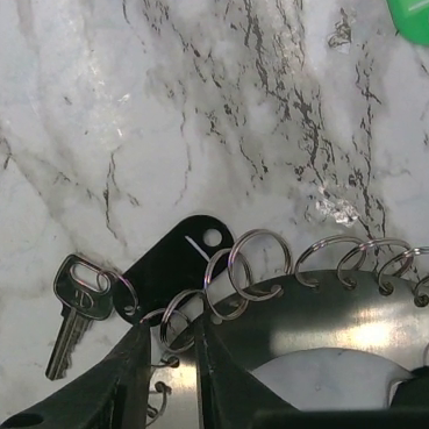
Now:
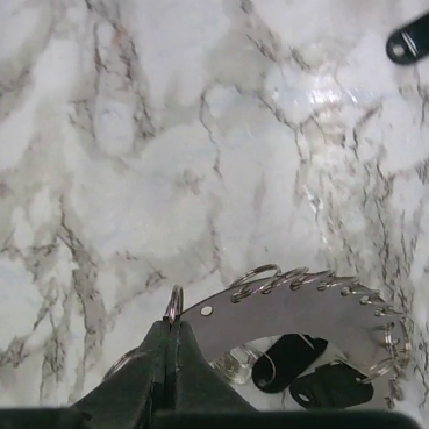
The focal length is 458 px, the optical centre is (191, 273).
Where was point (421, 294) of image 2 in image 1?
[332, 90]
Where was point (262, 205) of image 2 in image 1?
[35, 25]
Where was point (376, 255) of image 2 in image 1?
[242, 48]
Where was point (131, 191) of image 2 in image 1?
out of view
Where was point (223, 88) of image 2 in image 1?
out of view
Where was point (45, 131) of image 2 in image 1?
out of view
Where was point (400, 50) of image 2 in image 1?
out of view
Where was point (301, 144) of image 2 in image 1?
out of view
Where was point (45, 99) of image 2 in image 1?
out of view
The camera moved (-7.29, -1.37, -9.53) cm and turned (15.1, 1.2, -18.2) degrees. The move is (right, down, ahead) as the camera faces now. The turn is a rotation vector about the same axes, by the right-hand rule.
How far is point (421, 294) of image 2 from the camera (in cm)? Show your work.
Same point in image 1: (332, 90)
Lens distortion: small
Corrected for the turn = (332, 90) rotated by (-15.1, -1.2, 18.2) degrees = (343, 266)
Parallax in x = 343 − 421 = -78 px
Pixels from centre = 343 − 191 = 152 px
Depth = (focal length × move right − pixels from centre × move ahead) ÷ parallax = (458 × (-7.29) − 152 × (-9.53)) ÷ (-78) = (-3338.82 − (-1448.56)) ÷ (-78) = -1890.26 ÷ (-78) = 24.2 cm
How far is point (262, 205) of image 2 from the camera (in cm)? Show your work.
Same point in image 1: (35, 25)
Lens distortion: small
Corrected for the turn = (35, 25) rotated by (-15.1, -1.2, 18.2) degrees = (101, 129)
Parallax in x = 101 − 262 = -161 px
Pixels from centre = 101 − 191 = -90 px
Depth = (focal length × move right − pixels from centre × move ahead) ÷ parallax = (458 × (-7.29) − (-90) × (-9.53)) ÷ (-161) = (-3338.82 − 857.7) ÷ (-161) = -4196.52 ÷ (-161) = 26.1 cm
